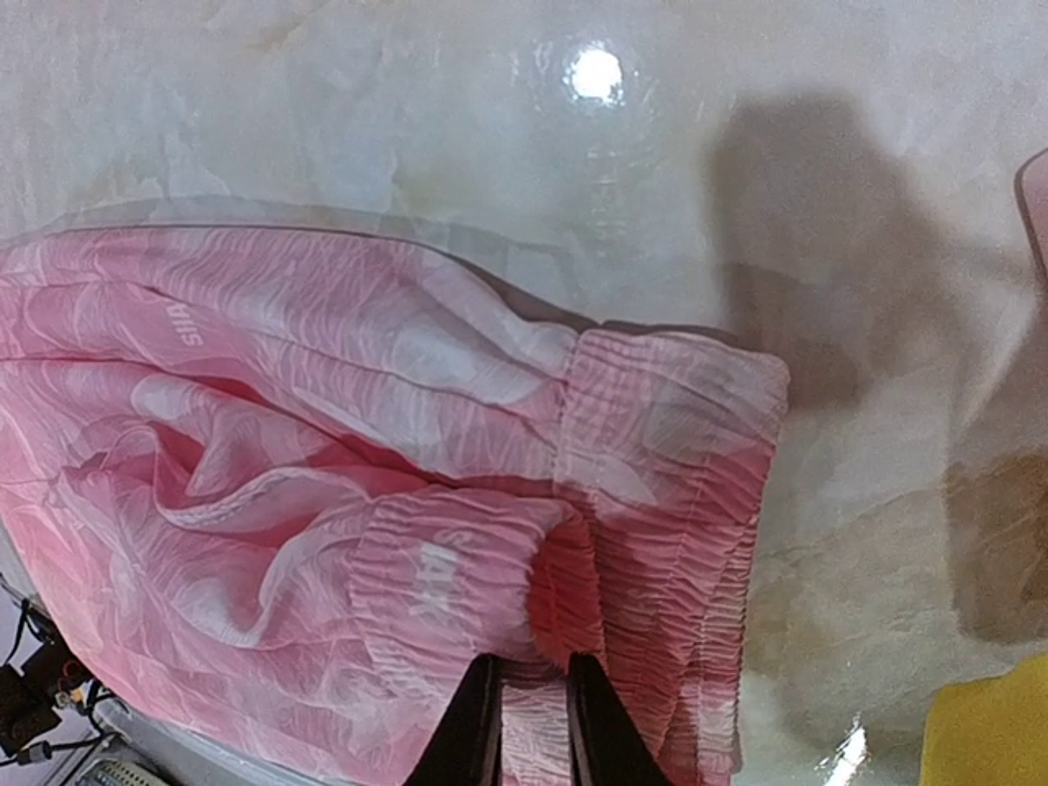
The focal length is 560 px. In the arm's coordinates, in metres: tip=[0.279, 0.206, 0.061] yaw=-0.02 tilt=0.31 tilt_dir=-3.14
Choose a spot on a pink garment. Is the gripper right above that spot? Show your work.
Pink garment: at (307, 478)
Going straight down, the gripper lands at: (533, 679)
Gap right in the picture ≈ -0.071 m
Gap up in the picture ≈ 0.010 m
Picture right, in the arm's axes = (cos(yaw), sin(yaw)) = (cos(-0.02), sin(-0.02)) = (1.000, -0.020)
Picture up, in the arm's axes = (-sin(yaw), cos(yaw)) = (0.020, 1.000)
Move = gap right · picture right + gap up · picture up = -0.071 · (1.000, -0.020) + 0.010 · (0.020, 1.000) = (-0.071, 0.011) m
New position = tip + move = (0.279, 0.206) + (-0.071, 0.011) = (0.208, 0.217) m
Distance to move = √((-0.071)² + 0.011²) = 0.072 m
Lined up (within 0.02 m)? 0.072 ≥ 0.02, so no
